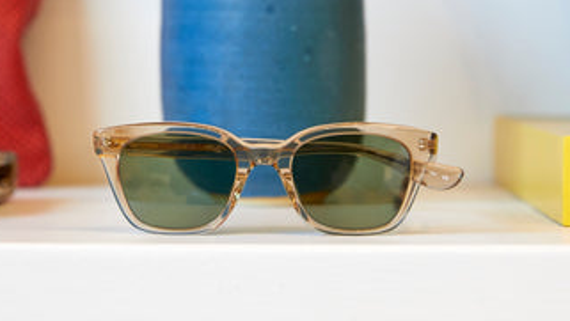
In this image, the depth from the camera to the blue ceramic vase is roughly 60.1 cm.
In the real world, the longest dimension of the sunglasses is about 15.3 cm.
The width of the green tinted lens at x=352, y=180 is 5.0 cm.
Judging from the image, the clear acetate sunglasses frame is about 15.8 cm long.
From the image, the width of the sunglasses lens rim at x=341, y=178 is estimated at 5.3 cm.
